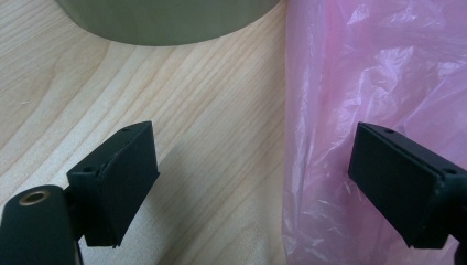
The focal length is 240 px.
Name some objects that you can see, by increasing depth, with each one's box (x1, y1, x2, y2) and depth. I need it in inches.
green round container: [56, 0, 279, 45]; 4.6 in
pink plastic bag: [282, 0, 467, 265]; 4.9 in

